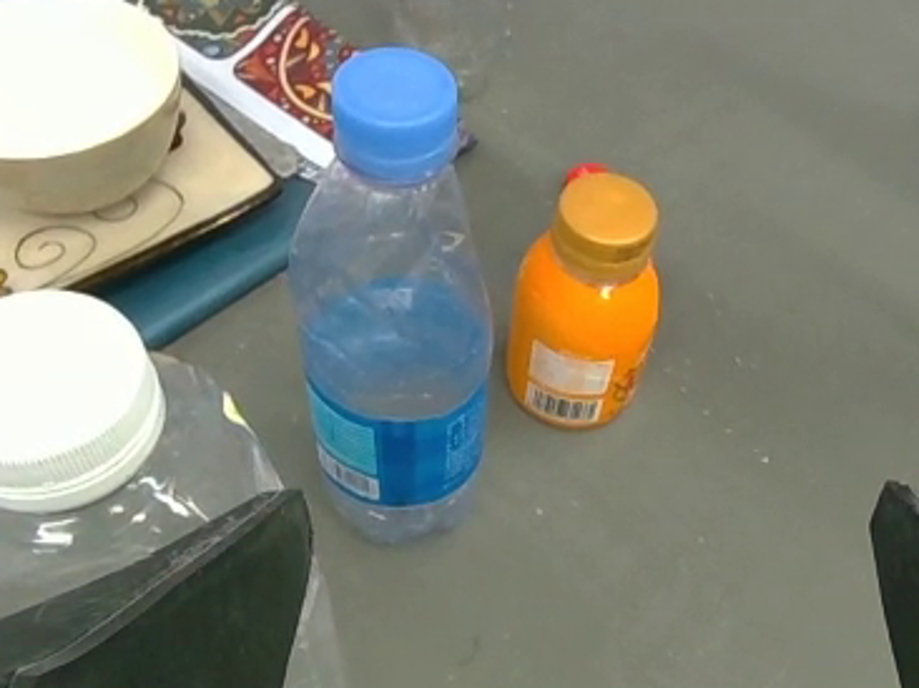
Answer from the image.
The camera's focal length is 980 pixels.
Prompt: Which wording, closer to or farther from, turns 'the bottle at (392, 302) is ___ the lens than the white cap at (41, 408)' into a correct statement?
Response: farther from

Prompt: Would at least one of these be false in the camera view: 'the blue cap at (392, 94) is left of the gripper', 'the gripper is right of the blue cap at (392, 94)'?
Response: no

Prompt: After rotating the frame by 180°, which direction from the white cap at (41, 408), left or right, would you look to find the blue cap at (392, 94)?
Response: left

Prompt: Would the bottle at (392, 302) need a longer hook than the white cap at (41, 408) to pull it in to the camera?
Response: yes

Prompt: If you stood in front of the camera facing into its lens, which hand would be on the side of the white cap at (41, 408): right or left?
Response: right

